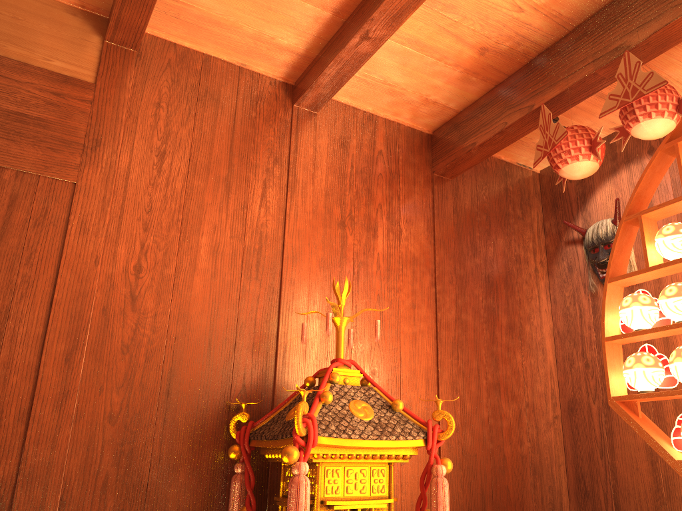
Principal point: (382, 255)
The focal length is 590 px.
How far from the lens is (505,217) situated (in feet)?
10.9

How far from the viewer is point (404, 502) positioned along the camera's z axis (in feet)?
8.11

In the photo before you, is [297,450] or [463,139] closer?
[297,450]

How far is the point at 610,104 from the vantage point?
2.04m

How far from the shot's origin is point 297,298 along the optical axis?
2.45 metres

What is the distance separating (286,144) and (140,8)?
0.78 meters

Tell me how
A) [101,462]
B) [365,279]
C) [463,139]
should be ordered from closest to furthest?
[101,462] → [365,279] → [463,139]

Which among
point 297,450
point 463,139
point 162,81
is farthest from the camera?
point 463,139

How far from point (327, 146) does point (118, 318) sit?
1.22 metres

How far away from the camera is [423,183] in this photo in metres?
3.04

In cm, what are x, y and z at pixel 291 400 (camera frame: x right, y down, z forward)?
(-33, 52, 212)

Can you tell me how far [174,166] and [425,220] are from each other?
1.24 metres

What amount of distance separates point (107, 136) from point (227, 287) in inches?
28.4

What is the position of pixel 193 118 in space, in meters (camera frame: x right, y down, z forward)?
(-0.78, -0.57, 2.44)

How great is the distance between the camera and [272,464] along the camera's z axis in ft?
7.25

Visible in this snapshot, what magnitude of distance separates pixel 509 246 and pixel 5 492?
248 centimetres

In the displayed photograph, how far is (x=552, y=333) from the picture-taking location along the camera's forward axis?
325cm

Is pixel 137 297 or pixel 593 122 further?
pixel 593 122

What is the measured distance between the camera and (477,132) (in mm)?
2829

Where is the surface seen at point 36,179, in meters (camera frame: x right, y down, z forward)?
(-1.20, -0.27, 2.05)

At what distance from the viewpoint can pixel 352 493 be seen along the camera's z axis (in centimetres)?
188

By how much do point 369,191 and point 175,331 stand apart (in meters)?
1.13

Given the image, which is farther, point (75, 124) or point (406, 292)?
point (406, 292)
